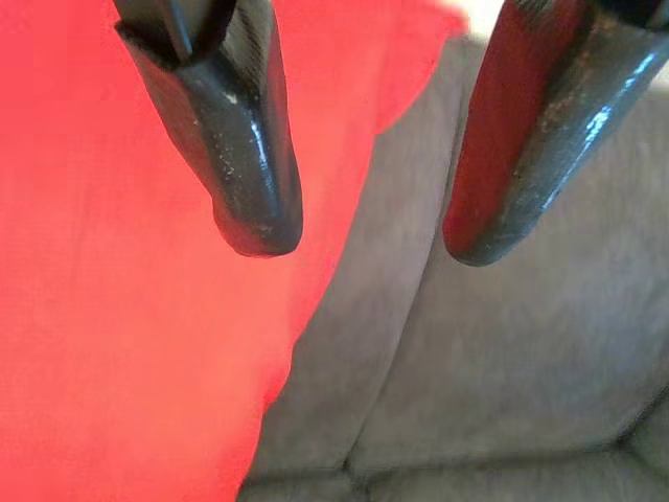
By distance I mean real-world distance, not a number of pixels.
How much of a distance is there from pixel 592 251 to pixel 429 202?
18.9 centimetres

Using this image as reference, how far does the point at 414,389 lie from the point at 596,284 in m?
0.232

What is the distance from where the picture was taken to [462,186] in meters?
0.088

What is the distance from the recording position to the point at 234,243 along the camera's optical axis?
86 millimetres

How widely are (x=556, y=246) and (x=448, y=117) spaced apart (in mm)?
173

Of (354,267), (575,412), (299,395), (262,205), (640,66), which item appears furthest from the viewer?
(575,412)

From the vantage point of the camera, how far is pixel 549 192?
0.067m

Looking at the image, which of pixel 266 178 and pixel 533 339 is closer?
pixel 266 178

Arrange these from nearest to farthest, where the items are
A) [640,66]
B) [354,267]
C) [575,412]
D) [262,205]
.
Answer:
1. [640,66]
2. [262,205]
3. [354,267]
4. [575,412]

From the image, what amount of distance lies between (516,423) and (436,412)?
0.129 meters

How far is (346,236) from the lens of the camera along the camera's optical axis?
355 millimetres

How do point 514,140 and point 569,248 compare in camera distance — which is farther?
point 569,248

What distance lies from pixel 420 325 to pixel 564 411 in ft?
0.952

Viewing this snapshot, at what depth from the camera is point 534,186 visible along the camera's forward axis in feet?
0.216

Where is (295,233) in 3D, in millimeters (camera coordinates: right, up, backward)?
(-9, 5, -90)

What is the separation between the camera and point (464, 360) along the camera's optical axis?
0.468m

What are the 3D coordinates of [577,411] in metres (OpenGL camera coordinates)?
(0.334, -0.216, -0.568)

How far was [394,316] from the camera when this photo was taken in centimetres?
42.3

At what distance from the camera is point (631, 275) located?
17.53 inches

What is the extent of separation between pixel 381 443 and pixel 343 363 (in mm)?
189

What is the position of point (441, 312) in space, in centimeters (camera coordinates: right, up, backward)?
(10.9, -5.9, -43.1)

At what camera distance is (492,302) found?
43.0cm

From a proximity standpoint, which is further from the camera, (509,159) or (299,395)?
(299,395)
